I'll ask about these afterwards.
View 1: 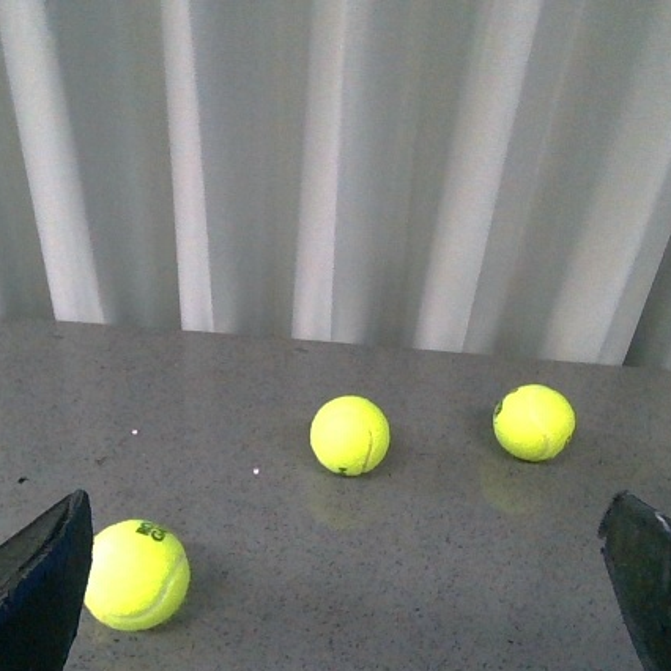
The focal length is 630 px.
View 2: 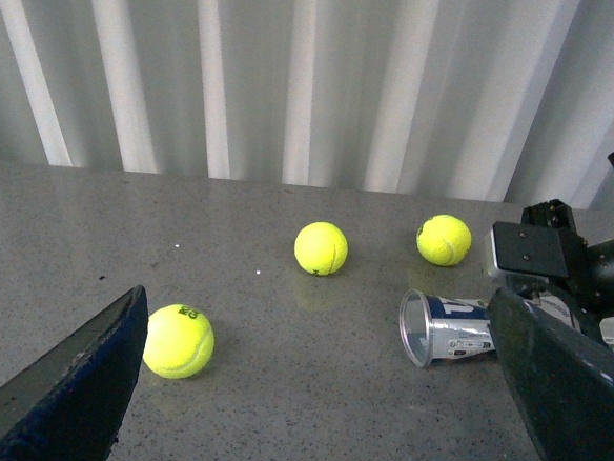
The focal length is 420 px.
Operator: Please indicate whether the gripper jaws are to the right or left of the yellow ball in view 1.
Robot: right
